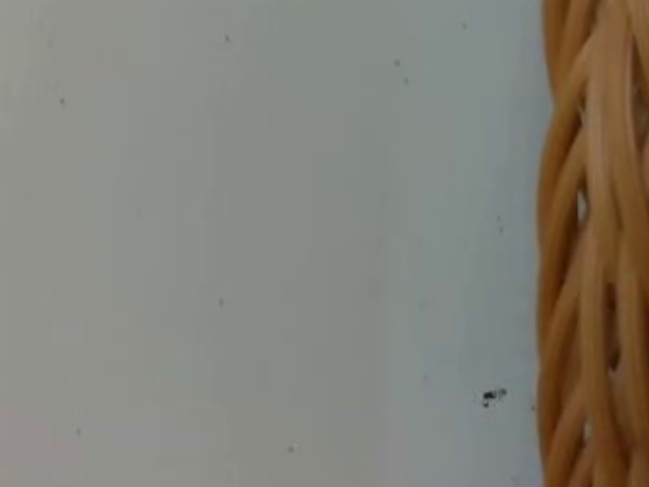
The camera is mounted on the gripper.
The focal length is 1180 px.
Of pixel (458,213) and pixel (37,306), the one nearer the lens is pixel (37,306).
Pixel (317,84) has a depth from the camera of 0.239 m.
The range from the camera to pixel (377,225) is 0.249 m.
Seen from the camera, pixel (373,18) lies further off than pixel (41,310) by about 0.033 m.
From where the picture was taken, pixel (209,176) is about 0.228 m away.
